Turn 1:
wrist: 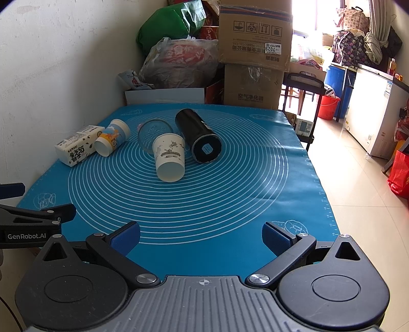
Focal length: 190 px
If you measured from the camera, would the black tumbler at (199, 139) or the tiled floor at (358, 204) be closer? The black tumbler at (199, 139) and the tiled floor at (358, 204) differ in depth, and the closer of them is the black tumbler.
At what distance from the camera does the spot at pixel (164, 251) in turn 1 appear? The estimated depth of the spot at pixel (164, 251) in turn 1 from the camera is 9.7 inches.
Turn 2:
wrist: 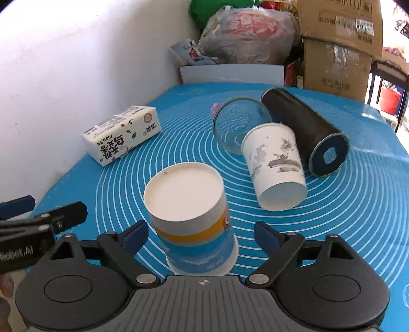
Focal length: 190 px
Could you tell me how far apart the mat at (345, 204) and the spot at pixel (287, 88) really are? Between the mat at (345, 204) and the spot at pixel (287, 88), the distance is 17.5 inches.
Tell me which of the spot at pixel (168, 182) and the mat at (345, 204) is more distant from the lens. When the spot at pixel (168, 182) and the mat at (345, 204) are compared by camera distance, the farther is the mat at (345, 204).
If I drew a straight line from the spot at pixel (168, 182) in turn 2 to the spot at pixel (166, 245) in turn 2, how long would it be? The estimated distance from the spot at pixel (166, 245) in turn 2 to the spot at pixel (168, 182) in turn 2 is 1.8 inches.
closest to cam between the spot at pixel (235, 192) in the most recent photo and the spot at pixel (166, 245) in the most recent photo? Checking the spot at pixel (235, 192) in the most recent photo against the spot at pixel (166, 245) in the most recent photo, the one with less depth is the spot at pixel (166, 245) in the most recent photo.
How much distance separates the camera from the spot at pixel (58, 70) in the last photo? Measured from the camera, the spot at pixel (58, 70) in the last photo is 9.5 inches away.
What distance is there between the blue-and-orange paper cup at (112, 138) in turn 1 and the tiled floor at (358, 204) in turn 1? Measured in 3D, the distance from the blue-and-orange paper cup at (112, 138) in turn 1 to the tiled floor at (358, 204) in turn 1 is 50.7 inches.
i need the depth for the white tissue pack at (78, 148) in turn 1 The white tissue pack at (78, 148) in turn 1 is at a depth of 15.5 inches.
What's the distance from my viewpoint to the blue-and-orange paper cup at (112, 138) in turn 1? Along the camera's viewing axis, the blue-and-orange paper cup at (112, 138) in turn 1 is 16.5 inches out.
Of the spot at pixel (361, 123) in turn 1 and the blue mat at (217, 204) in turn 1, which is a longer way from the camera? Measured from the camera, the farther of the spot at pixel (361, 123) in turn 1 and the blue mat at (217, 204) in turn 1 is the spot at pixel (361, 123) in turn 1.
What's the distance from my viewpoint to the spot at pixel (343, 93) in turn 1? In camera coordinates, the spot at pixel (343, 93) in turn 1 has a depth of 66.8 inches.
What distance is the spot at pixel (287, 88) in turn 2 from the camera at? Relative to the camera, the spot at pixel (287, 88) in turn 2 sits at a depth of 19.3 inches.
